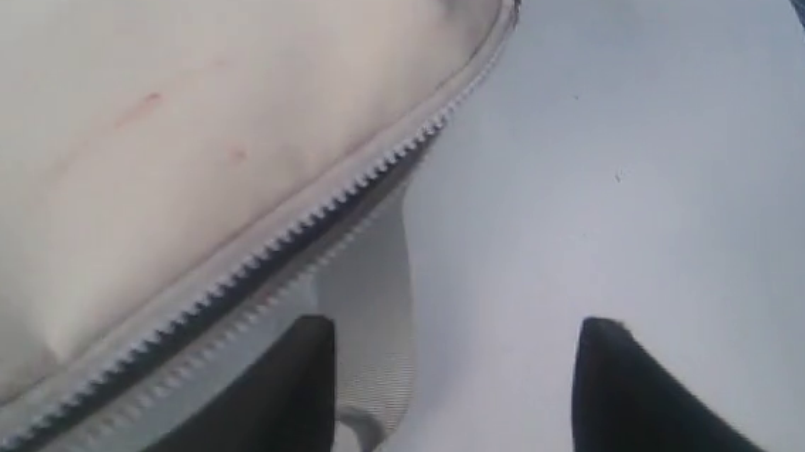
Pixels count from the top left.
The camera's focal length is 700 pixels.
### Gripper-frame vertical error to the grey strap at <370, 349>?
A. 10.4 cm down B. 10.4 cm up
A. 10.4 cm down

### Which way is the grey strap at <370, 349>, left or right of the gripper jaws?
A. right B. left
B. left

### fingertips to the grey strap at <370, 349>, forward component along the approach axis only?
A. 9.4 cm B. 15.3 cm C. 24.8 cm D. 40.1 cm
B. 15.3 cm

